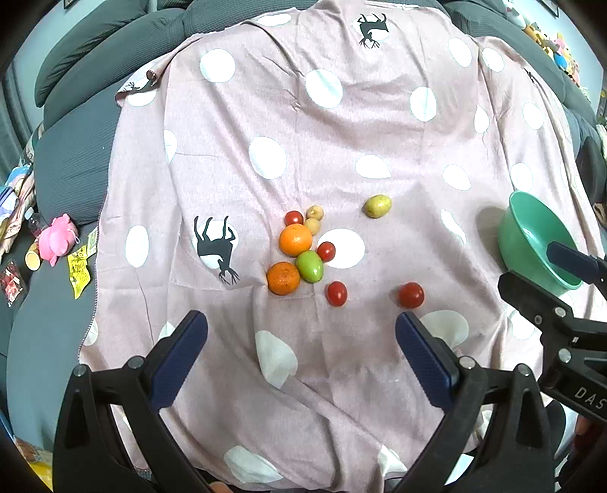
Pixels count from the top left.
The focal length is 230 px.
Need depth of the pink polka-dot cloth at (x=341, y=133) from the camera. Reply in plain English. Roughly 37.5 cm from the viewpoint.
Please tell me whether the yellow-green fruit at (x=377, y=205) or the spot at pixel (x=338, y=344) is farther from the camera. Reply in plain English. That's the yellow-green fruit at (x=377, y=205).
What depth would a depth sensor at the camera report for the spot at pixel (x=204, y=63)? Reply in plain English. Depth: 28.0 cm.
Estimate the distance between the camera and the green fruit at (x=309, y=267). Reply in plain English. Roughly 28.5 cm.
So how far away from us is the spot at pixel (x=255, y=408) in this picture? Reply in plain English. 20.0 cm, roughly.
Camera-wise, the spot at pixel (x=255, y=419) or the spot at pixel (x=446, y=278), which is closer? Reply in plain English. The nearer one is the spot at pixel (x=255, y=419).
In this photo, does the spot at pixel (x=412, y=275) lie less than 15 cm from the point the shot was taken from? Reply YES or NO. NO
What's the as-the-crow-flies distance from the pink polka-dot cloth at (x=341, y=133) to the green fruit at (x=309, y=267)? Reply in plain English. I get 25.2 cm.
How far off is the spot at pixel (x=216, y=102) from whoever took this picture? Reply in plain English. It's 31.3 cm away.
